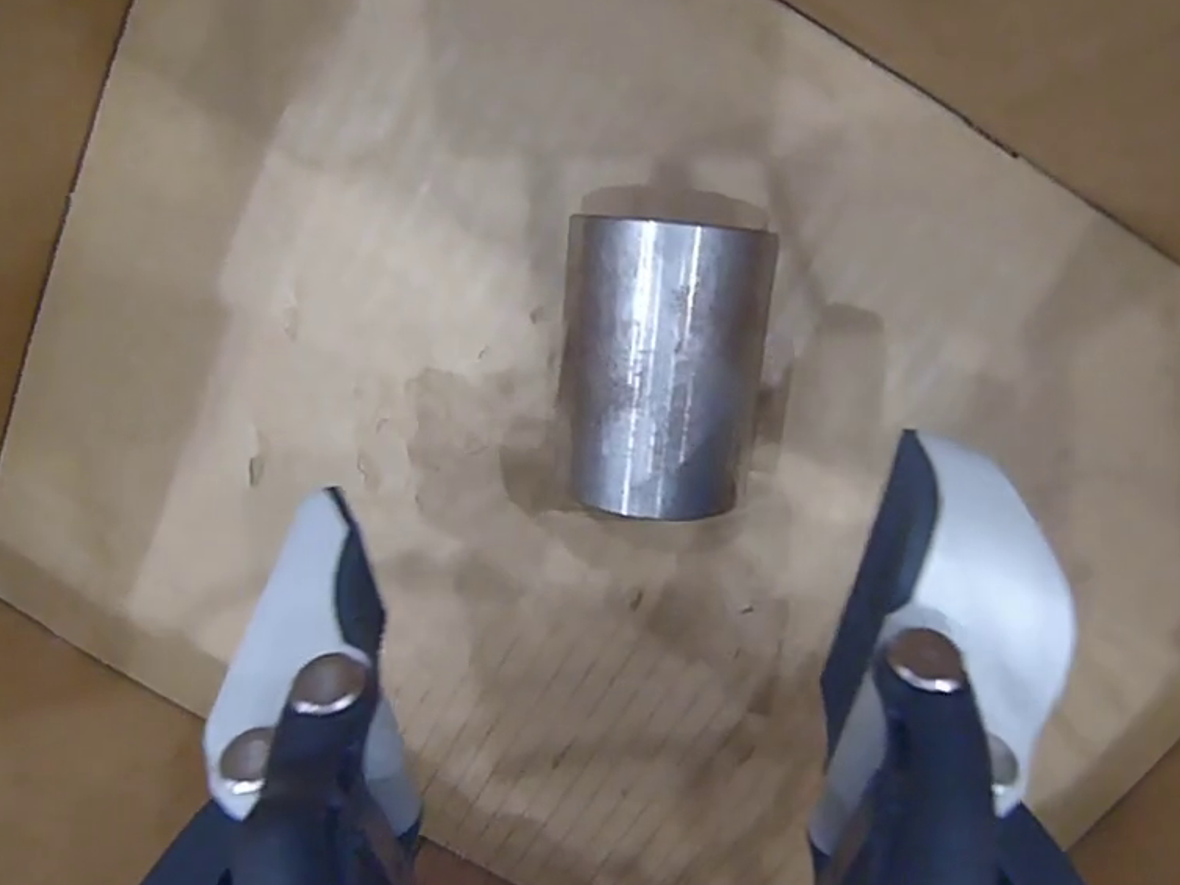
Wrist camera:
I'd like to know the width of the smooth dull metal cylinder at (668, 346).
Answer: 3.8 cm.
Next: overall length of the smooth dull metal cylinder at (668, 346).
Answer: 6.7 cm.
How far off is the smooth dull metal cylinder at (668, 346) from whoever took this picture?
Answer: 13.2 cm.
